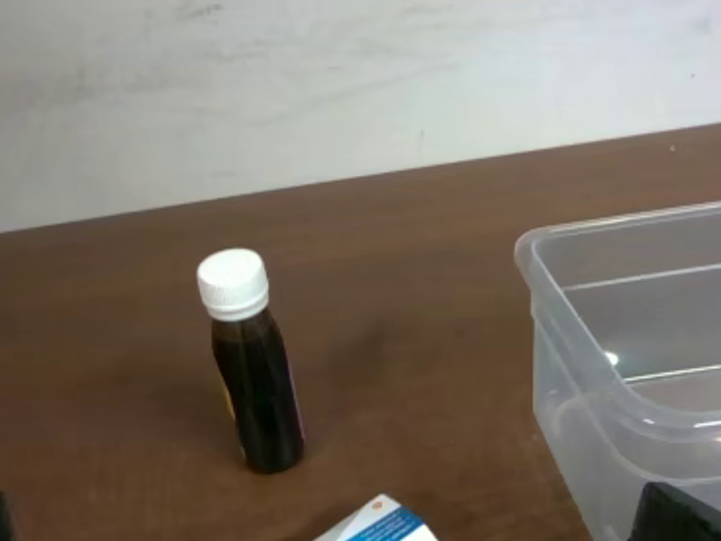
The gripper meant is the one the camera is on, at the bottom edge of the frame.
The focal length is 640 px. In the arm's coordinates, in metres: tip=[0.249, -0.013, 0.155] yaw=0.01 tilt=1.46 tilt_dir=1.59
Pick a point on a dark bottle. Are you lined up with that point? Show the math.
Dark bottle: pixel (251, 355)
Where the gripper would land if lowered vertically: below the picture
Error right in the picture ≈ -0.045 m
Error up in the picture ≈ 0.165 m
Picture right, in the arm's axes = (cos(yaw), sin(yaw)) = (cos(0.01), sin(0.01)) = (1.000, 0.010)
Picture up, in the arm's axes = (-sin(yaw), cos(yaw)) = (-0.010, 1.000)
Move = error right * picture right + error up * picture up = -0.045 * (1.000, 0.010) + 0.165 * (-0.010, 1.000) = (-0.047, 0.165) m
Target = tip + move = (0.249, -0.013) + (-0.047, 0.165) = (0.202, 0.152) m
Length of the move = sqrt((-0.047)^2 + 0.165^2) = 0.172 m
Lined up (within 0.02 m)? 0.172 >= 0.02, so no
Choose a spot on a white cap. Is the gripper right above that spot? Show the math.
White cap: pixel (234, 285)
Where the gripper would land if lowered vertically: below the picture
Error right in the picture ≈ -0.046 m
Error up in the picture ≈ 0.169 m
Picture right, in the arm's axes = (cos(yaw), sin(yaw)) = (cos(0.01), sin(0.01)) = (1.000, 0.010)
Picture up, in the arm's axes = (-sin(yaw), cos(yaw)) = (-0.010, 1.000)
Move = error right * picture right + error up * picture up = -0.046 * (1.000, 0.010) + 0.169 * (-0.010, 1.000) = (-0.048, 0.169) m
Target = tip + move = (0.249, -0.013) + (-0.048, 0.169) = (0.201, 0.156) m
Length of the move = sqrt((-0.048)^2 + 0.169^2) = 0.176 m
Lined up (within 0.02 m)? 0.176 >= 0.02, so no
